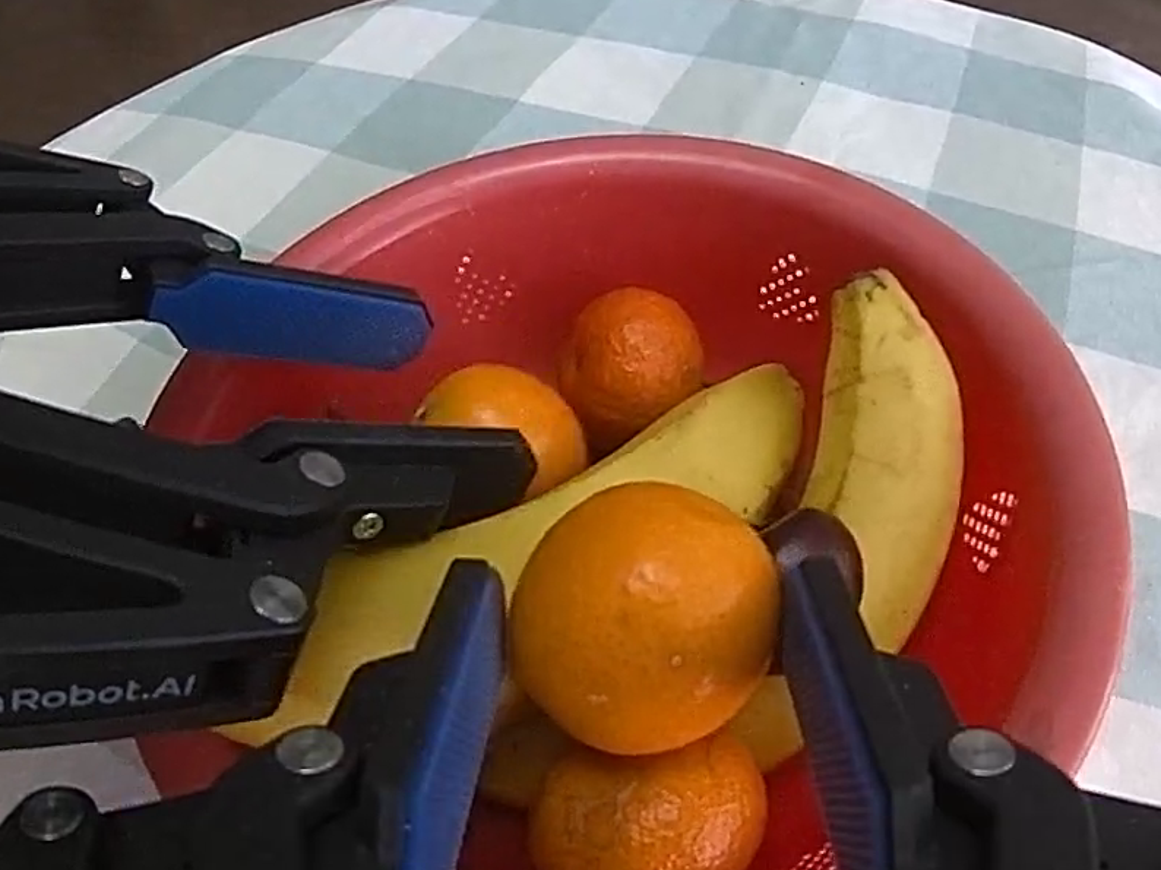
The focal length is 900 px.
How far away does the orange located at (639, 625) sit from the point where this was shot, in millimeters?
110 mm
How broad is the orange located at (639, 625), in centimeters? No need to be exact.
3 cm
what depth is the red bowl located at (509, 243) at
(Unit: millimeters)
223 mm
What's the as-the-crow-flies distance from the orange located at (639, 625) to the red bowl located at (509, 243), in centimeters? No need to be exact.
13 cm
